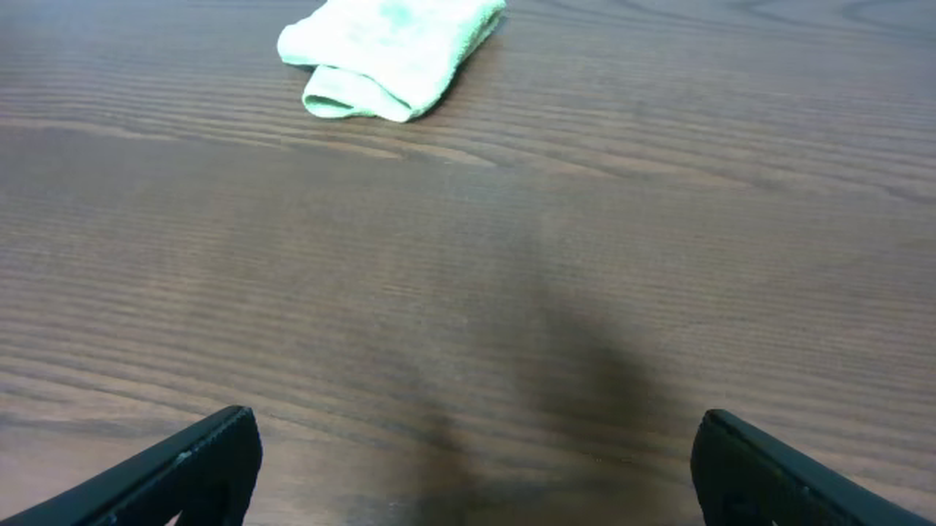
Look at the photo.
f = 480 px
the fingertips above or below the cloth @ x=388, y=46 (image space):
below
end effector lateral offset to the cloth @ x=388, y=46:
left 6.0 centimeters
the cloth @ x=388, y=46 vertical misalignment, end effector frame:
up 6.3 centimeters
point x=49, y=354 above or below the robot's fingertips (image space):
above
